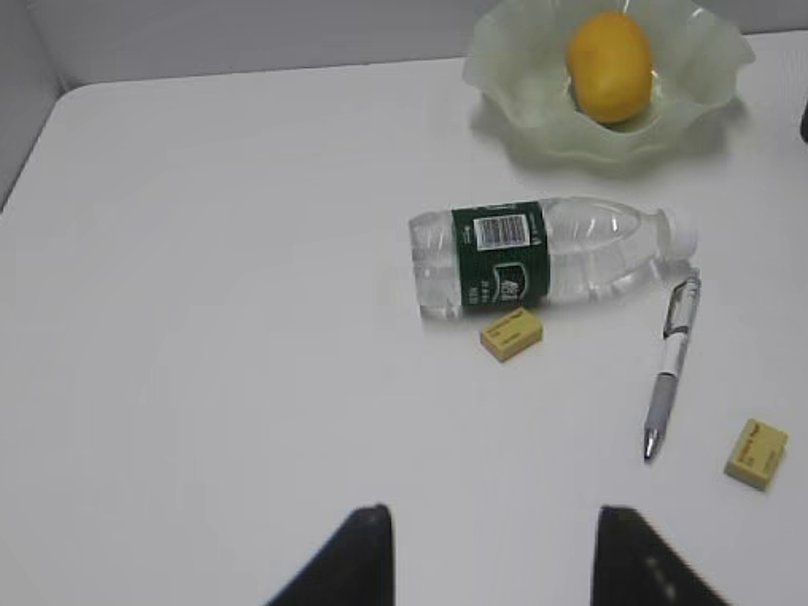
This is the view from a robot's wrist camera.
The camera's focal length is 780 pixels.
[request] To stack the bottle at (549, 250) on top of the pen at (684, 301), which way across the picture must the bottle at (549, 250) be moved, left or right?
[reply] Right
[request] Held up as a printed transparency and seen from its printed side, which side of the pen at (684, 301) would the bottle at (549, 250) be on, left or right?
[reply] Left
